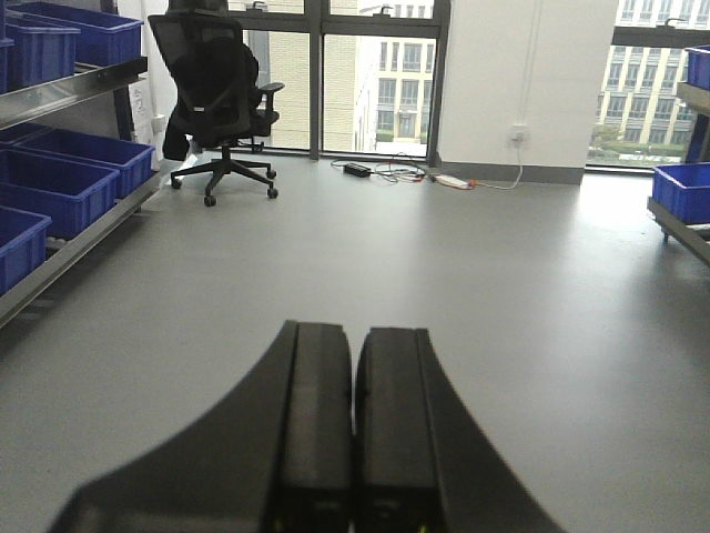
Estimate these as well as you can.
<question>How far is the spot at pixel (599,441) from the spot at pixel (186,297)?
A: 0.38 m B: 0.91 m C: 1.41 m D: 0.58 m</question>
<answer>C</answer>
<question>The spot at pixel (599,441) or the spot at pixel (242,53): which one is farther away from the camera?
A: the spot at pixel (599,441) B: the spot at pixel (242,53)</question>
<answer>B</answer>
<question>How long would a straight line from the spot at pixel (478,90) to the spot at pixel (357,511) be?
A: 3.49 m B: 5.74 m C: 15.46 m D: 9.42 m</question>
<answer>A</answer>
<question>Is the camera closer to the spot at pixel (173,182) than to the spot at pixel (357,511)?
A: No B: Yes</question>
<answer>A</answer>
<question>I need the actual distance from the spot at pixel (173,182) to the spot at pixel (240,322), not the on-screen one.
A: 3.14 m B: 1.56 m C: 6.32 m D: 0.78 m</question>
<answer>B</answer>
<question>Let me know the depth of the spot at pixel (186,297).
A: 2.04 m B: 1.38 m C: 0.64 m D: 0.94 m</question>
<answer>A</answer>
